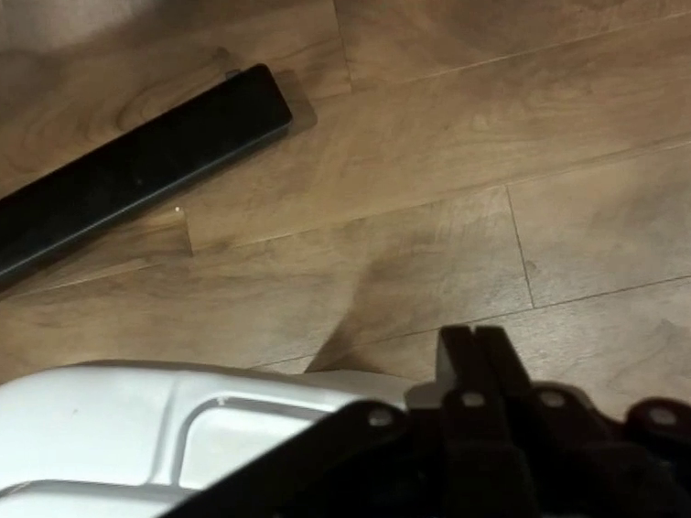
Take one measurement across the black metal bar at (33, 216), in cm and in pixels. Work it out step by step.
Real size ≈ 8.7 cm
Edge pixels: (19, 190), (56, 257)
Size in pixels = √((56 − 19)² + (257 − 190)²) = 77 px
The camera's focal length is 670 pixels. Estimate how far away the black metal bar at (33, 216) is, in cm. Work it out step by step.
Depth = focal length × real size / size in pixels = 670 × 8.7 / 77 = 75.7 cm
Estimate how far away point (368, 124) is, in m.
0.836
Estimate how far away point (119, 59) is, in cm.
87.2
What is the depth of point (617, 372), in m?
0.801
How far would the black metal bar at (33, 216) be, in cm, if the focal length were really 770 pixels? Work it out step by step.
Depth = focal length × real size / size in pixels = 770 × 8.7 / 77 = 87.0 cm
